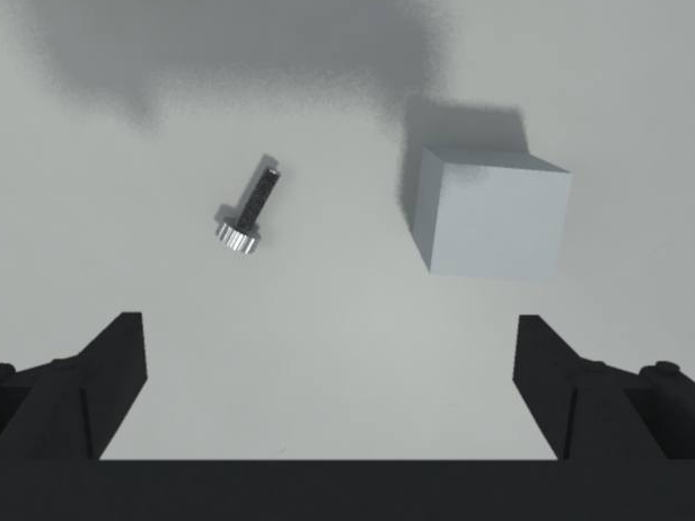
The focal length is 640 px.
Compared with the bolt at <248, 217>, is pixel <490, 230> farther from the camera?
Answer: no
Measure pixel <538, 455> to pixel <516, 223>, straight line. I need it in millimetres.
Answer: 154 mm
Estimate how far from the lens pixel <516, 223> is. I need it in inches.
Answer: 9.5 in
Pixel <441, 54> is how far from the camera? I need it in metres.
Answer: 0.274 m
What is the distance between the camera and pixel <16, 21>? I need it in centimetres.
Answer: 26.5 cm
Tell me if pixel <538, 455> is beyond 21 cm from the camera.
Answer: yes
